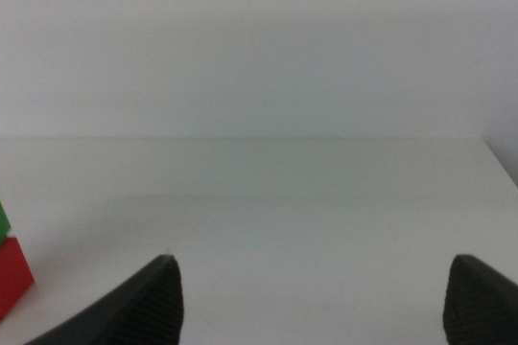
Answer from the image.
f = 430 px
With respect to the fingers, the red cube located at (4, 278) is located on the left.
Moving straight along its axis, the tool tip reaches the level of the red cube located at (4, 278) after 195 mm.
